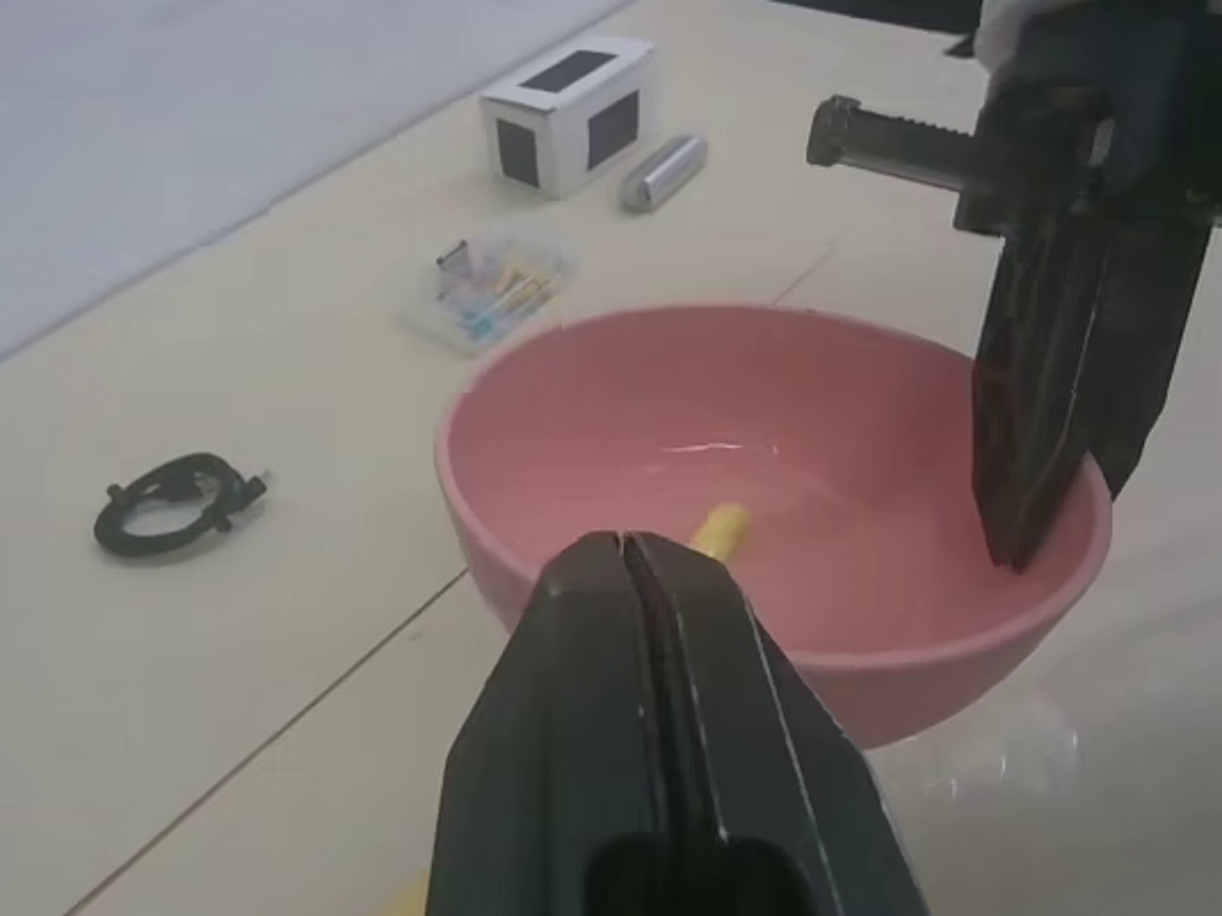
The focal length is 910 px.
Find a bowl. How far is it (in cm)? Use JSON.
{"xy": [791, 505], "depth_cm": 23.1}
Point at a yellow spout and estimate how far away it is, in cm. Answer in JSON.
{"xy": [718, 528], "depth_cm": 21.4}
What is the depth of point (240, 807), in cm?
32.5
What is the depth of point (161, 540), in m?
0.40
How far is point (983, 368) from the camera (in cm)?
19.4
